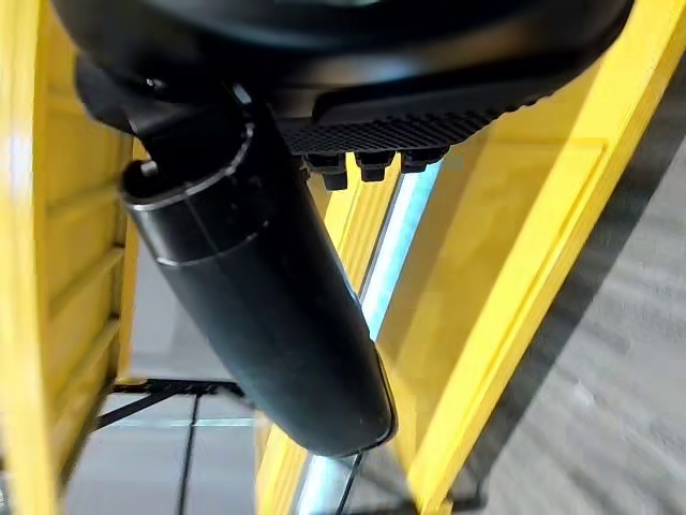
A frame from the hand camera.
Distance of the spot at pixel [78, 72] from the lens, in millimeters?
Roughly 51 millimeters.
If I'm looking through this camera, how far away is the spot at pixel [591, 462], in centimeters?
Roughly 62.3 centimeters.
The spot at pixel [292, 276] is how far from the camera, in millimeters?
Roughly 60 millimeters.
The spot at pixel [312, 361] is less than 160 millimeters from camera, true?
Yep.
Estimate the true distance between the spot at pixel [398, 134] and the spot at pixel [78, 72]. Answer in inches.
Roughly 2.3 inches.
